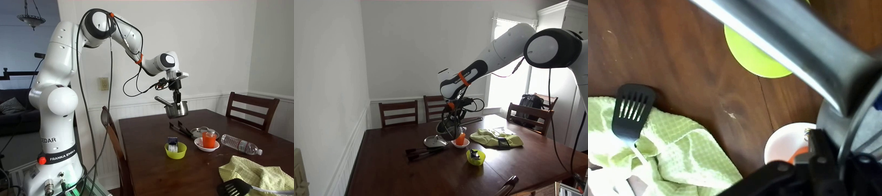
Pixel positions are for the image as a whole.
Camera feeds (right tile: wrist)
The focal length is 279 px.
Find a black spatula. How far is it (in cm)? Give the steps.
Position in the image: (632, 112)
Opposite edges: (621, 139), (639, 84)
Apparent size = √((639 - 621)² + (139 - 84)²) = 58 px
Real size ≈ 10.7 cm
Distance = focal length · real size / apparent size = 279 · 10.7 / 58 = 51.5 cm
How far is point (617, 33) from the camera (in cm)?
48.1
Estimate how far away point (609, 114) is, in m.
0.537
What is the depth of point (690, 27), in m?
0.430
